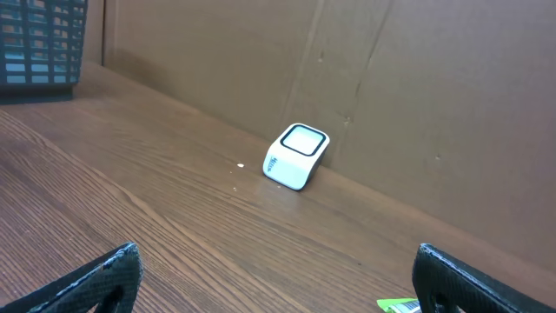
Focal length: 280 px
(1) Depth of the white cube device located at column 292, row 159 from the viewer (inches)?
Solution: 20.1 inches
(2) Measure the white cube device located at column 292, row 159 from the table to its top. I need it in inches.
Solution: 3.4 inches
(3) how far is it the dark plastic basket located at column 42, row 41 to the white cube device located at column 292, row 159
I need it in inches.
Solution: 20.2 inches
